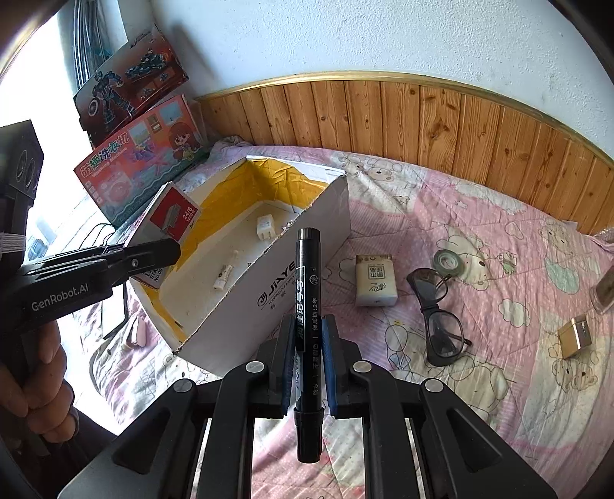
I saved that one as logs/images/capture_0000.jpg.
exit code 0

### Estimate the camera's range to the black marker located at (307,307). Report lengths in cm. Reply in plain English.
The camera is separated from the black marker located at (307,307) by 11.9 centimeters.

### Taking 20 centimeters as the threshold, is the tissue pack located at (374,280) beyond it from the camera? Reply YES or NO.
YES.

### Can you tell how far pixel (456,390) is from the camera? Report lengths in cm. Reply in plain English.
The photo places pixel (456,390) at a depth of 20.8 centimeters.

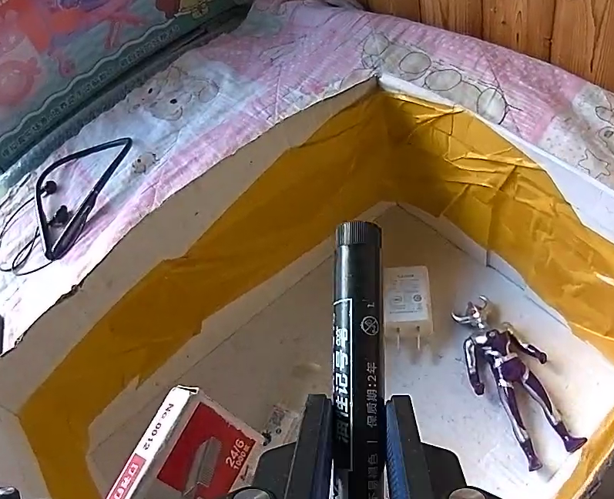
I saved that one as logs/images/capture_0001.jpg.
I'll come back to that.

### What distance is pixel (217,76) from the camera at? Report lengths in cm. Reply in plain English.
Along the camera's viewing axis, pixel (217,76) is 55.7 centimeters out.

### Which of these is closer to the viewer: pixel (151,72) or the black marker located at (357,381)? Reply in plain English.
Comparing pixel (151,72) with the black marker located at (357,381), the nearer to the camera is the black marker located at (357,381).

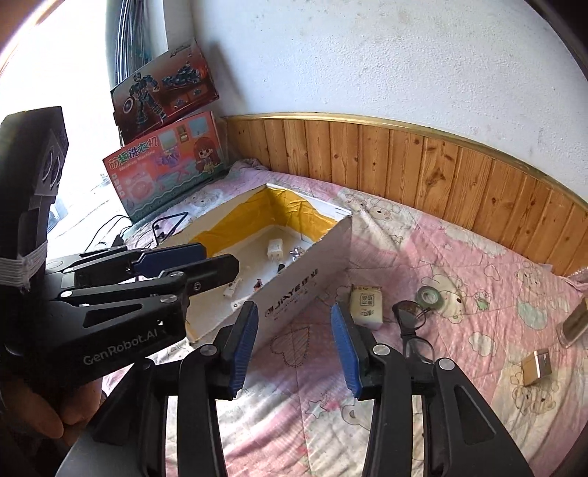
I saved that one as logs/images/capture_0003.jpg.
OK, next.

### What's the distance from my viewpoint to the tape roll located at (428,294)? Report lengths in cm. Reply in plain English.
The tape roll located at (428,294) lies at roughly 35.2 centimeters from the camera.

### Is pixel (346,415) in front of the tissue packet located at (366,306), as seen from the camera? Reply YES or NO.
YES.

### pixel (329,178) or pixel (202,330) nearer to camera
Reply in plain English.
Of pixel (329,178) and pixel (202,330), the one in front from the camera's view is pixel (202,330).

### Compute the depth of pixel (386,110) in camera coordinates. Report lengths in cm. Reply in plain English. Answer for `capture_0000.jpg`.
The camera's distance to pixel (386,110) comes out to 44.7 centimeters.

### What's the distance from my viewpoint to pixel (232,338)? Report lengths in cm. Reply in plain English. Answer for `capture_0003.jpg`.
Looking through the camera, pixel (232,338) is about 8.8 centimeters away.

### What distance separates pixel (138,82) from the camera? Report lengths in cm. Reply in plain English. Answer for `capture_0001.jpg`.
Pixel (138,82) has a depth from the camera of 60.2 centimeters.

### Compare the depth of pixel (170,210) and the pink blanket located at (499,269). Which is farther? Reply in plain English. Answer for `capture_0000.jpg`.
Of pixel (170,210) and the pink blanket located at (499,269), the more distant from the viewpoint is the pink blanket located at (499,269).

